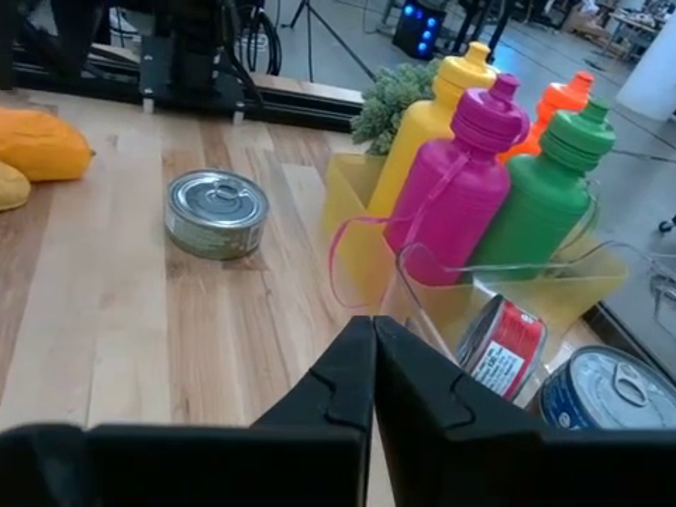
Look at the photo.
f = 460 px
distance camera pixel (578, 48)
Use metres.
Approx. 6.06 m.

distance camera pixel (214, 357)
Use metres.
Approx. 0.31 m.

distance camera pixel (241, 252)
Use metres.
Approx. 0.38 m.

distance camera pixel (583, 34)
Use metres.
Approx. 5.98 m.

